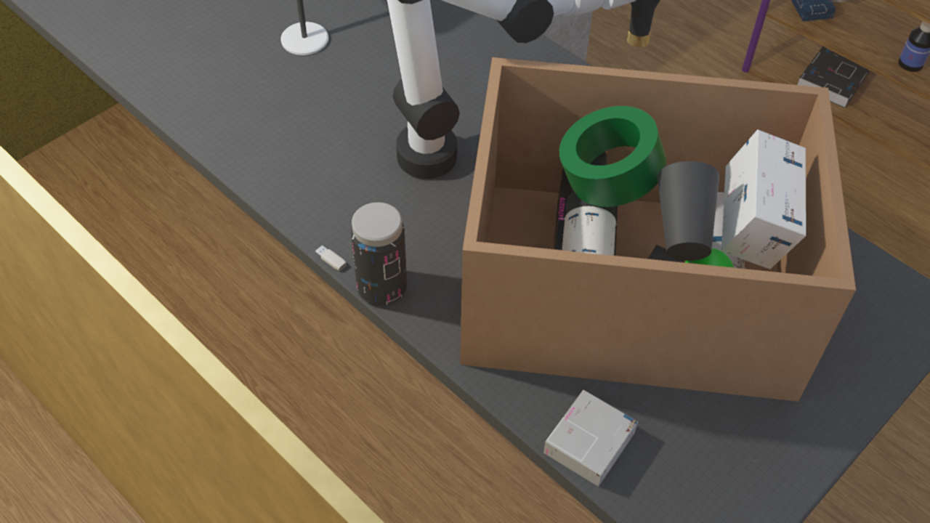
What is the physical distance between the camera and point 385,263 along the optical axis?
4.083 ft

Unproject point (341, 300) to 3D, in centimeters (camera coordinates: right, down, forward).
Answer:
(-27.4, 8.6, 233.5)

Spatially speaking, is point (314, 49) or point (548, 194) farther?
point (314, 49)

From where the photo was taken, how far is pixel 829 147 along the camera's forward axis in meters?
1.190

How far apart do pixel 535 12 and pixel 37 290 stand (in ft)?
2.341

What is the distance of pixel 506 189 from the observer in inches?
56.45

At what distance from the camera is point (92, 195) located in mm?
2512

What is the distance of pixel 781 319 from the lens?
112.0 centimetres

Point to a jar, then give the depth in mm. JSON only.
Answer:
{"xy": [379, 253], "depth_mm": 1228}

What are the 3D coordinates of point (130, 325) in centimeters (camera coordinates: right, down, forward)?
(-32.4, 6.2, 102.2)

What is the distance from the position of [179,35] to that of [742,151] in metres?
0.887

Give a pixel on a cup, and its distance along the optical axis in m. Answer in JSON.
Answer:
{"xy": [689, 208], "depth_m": 1.150}

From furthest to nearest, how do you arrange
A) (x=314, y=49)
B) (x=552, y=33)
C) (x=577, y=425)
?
1. (x=552, y=33)
2. (x=314, y=49)
3. (x=577, y=425)

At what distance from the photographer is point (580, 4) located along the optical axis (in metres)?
1.342

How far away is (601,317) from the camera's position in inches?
45.48

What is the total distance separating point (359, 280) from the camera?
129.0 cm

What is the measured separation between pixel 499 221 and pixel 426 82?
0.209 metres

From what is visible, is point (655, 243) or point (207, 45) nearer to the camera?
point (655, 243)

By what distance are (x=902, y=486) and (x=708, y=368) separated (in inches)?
43.12
